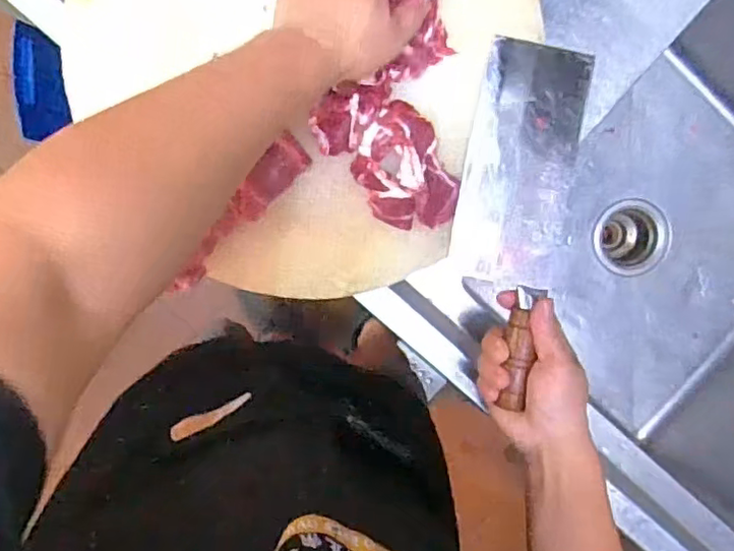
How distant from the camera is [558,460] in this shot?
497mm

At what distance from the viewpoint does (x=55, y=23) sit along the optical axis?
19.38 inches

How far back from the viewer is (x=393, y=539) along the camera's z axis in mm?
468

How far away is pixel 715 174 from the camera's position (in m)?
0.880

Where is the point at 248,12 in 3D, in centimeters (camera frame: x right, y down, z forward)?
(-9.6, -21.4, 50.6)

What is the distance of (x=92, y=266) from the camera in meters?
0.284

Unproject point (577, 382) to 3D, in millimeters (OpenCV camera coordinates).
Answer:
(176, 89, 519)

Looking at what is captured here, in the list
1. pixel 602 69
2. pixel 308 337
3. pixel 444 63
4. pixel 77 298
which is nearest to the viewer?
pixel 77 298

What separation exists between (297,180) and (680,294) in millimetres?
650

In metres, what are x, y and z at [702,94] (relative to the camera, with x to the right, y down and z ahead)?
(0.461, -0.249, 0.855)

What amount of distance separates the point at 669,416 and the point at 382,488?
0.580m

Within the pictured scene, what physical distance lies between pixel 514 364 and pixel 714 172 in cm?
54.8

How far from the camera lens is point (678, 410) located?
89.4 centimetres

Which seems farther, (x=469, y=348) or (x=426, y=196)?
(x=469, y=348)

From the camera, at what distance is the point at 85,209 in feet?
0.934

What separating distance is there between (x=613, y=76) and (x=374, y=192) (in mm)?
261

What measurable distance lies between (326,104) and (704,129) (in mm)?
621

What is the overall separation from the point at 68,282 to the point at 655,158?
829 millimetres

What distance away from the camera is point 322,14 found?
42.4 cm

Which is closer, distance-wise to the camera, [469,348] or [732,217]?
[469,348]

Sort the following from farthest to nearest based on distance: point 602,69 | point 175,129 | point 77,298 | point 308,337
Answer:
point 308,337 → point 602,69 → point 175,129 → point 77,298

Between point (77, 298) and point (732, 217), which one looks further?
point (732, 217)

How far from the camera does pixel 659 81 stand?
2.782 ft
